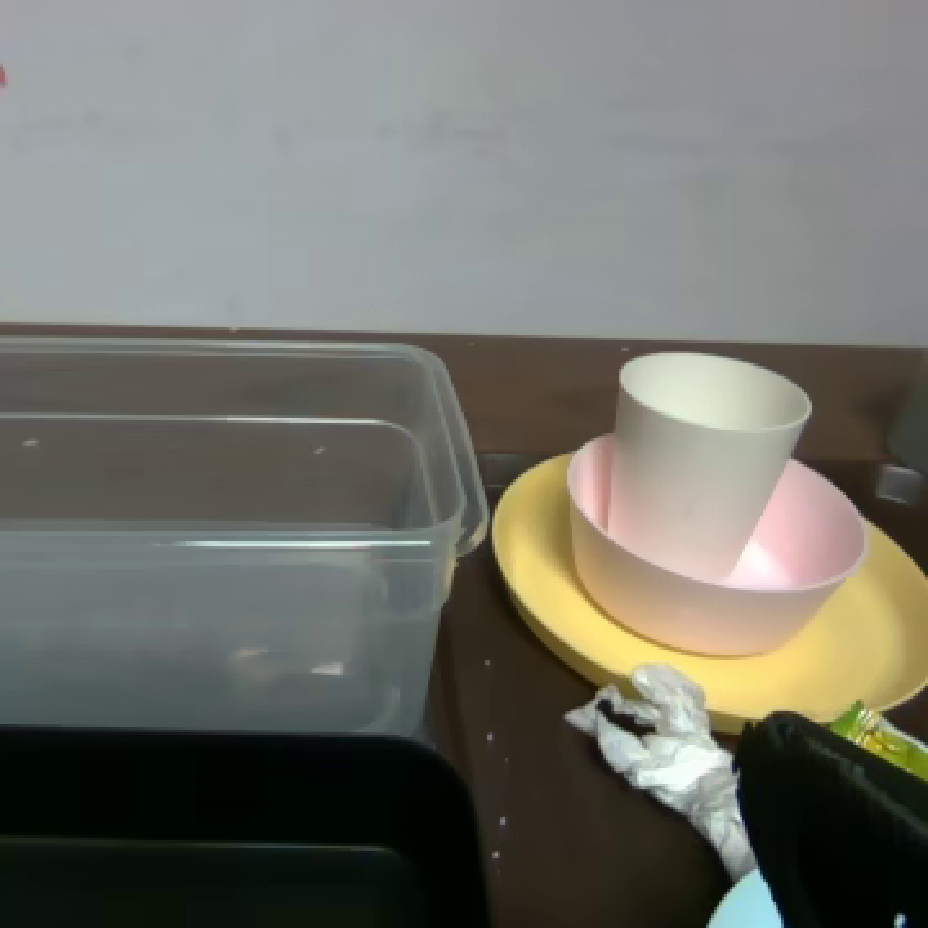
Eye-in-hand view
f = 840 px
Determine whether the yellow plate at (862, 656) is within 50 cm of the end-effector fingertips. (yes/no) Answer: Yes
Distance between end-effector fingertips and the white tissue? [cm] No need to be exact. Leave out the unit. Answer: 21
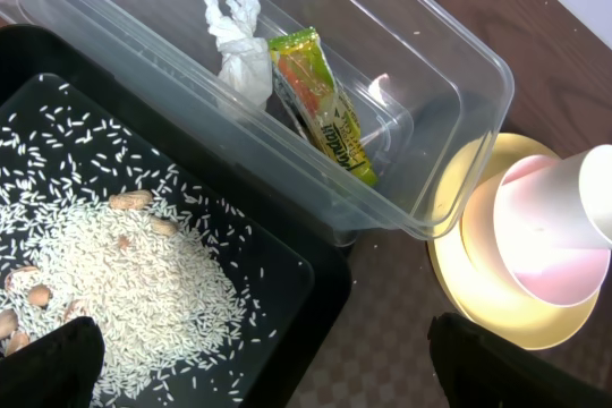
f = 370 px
Determine whether the white tissue is within 30 cm of the end-effector fingertips. (yes/no) Answer: Yes
Distance between end-effector fingertips and the yellow-green snack wrapper? [cm] No need to be exact. Leave out the unit. Answer: 22
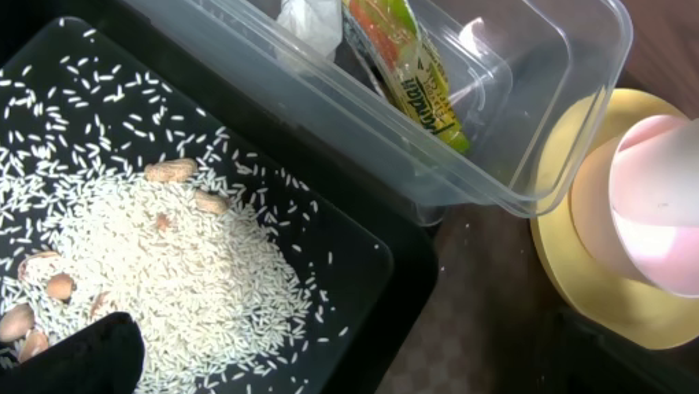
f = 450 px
Determine whether the yellow plate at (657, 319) is within 40 cm of the end-effector fingertips. (yes/no) Answer: Yes
Distance between end-effector fingertips and the white tissue? [cm] No need to be exact. Leave out the unit. Answer: 20
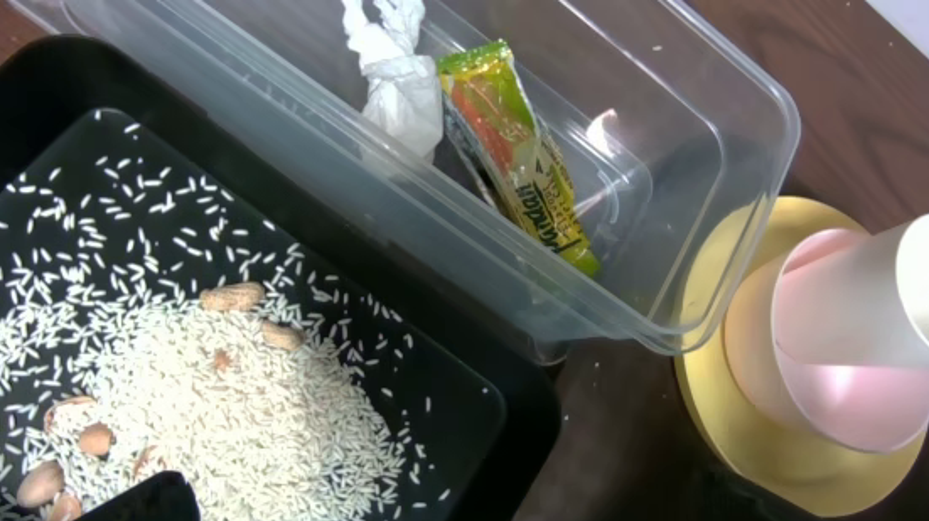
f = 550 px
Determine whether the yellow-green snack wrapper is within 13 cm of the end-effector fingertips. (yes/no) Answer: No
Distance between end-effector fingertips and the white tissue? [cm] No need to be exact. Leave out the unit. Answer: 20
